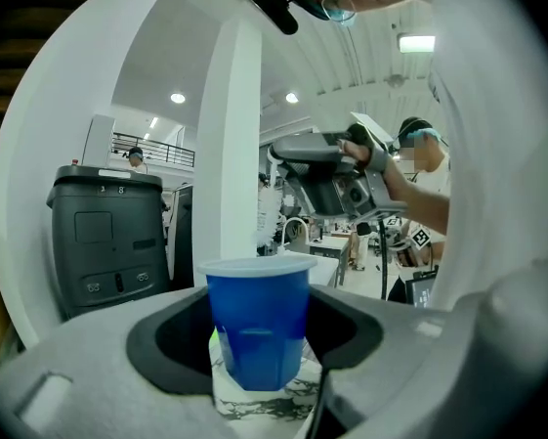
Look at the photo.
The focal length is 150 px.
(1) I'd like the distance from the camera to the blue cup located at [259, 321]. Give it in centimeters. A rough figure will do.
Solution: 6 centimeters
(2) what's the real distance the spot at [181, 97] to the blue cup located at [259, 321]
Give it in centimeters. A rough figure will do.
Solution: 477 centimeters
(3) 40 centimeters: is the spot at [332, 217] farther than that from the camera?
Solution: no
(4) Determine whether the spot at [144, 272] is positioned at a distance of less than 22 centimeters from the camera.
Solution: no
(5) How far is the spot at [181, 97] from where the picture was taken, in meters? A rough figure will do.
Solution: 2.70 meters
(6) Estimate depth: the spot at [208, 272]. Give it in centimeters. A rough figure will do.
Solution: 6 centimeters
